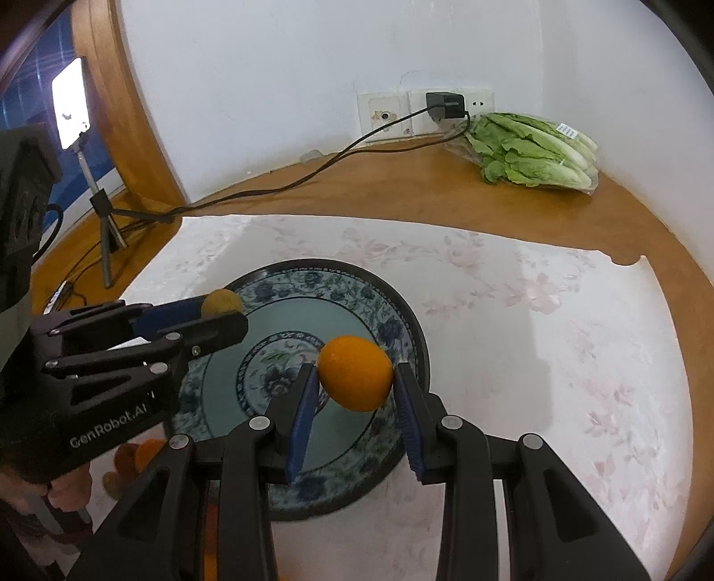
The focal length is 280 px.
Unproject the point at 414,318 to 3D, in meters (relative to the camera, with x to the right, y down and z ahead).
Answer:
(0.033, 0.011, 0.157)

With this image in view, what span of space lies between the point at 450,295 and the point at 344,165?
0.925 feet

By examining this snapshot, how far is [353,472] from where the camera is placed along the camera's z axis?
112 mm

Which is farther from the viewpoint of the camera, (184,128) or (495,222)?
(184,128)

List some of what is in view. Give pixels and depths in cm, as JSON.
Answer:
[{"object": "bright orange", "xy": [354, 373], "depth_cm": 11.0}]

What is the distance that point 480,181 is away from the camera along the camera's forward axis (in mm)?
299

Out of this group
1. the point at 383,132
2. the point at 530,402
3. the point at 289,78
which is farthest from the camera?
the point at 383,132

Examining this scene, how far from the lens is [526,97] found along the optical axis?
0.37 metres

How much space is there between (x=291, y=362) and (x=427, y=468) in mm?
120

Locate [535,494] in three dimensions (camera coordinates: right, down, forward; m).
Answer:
(0.044, 0.048, 0.044)

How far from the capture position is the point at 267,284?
203 mm

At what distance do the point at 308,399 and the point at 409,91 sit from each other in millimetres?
481

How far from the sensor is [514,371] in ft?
0.46

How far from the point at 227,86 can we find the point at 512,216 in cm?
43.5

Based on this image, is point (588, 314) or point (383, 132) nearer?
point (588, 314)

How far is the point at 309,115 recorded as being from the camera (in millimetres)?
367

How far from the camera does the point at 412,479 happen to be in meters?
0.12

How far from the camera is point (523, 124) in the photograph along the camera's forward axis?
26.5 centimetres
